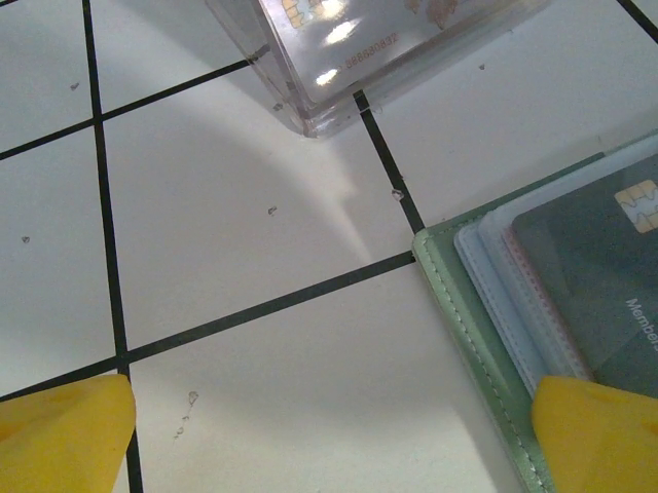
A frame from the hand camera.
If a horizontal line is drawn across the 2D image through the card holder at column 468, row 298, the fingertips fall below it.
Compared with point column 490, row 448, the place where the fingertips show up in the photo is higher.
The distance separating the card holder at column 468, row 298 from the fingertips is 0.04m.
